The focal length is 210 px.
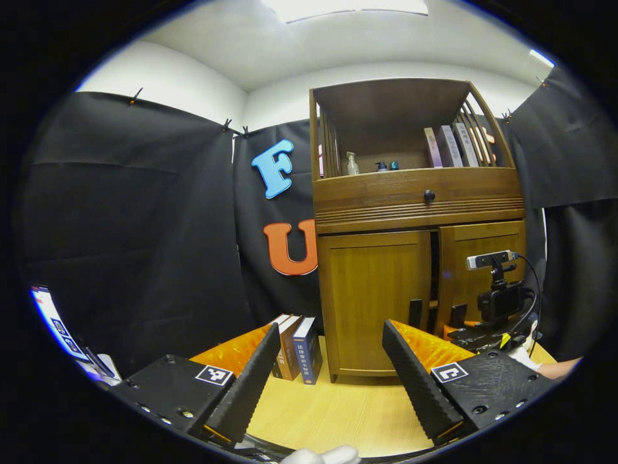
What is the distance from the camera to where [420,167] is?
71.1 centimetres

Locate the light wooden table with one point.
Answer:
(337, 413)

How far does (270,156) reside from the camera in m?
1.041

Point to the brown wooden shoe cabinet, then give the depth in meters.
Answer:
[417,196], 0.398 meters

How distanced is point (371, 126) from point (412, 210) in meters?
0.574

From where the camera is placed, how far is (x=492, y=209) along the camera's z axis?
1.068 feet

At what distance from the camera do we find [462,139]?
50.0cm

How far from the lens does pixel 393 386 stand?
41.6 cm

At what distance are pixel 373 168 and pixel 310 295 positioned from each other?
723mm

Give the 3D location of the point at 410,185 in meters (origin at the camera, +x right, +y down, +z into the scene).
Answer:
(0.221, -0.119, 0.405)

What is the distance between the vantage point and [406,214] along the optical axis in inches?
16.01

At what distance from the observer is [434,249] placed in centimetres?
39.5

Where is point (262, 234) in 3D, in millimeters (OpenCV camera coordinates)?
(-241, 16, 1041)

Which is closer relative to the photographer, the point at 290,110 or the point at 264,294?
the point at 264,294

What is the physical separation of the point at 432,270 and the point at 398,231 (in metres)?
0.133

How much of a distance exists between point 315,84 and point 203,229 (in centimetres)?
138.4

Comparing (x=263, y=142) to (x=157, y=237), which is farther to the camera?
(x=263, y=142)

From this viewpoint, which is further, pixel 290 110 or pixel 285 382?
pixel 290 110

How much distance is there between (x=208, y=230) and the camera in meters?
0.903
